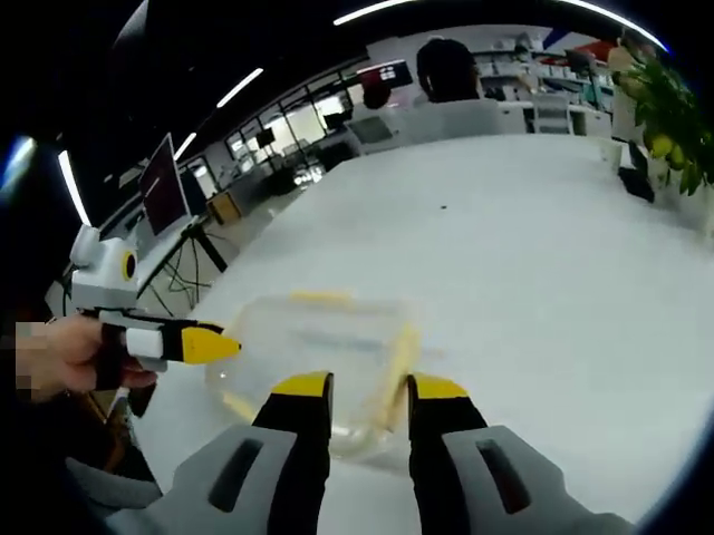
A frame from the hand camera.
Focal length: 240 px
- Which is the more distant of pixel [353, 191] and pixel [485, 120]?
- pixel [485, 120]
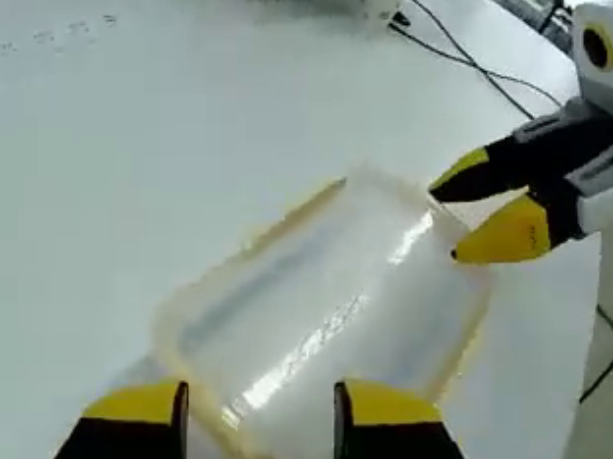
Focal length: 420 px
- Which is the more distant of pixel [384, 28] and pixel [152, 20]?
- pixel [384, 28]
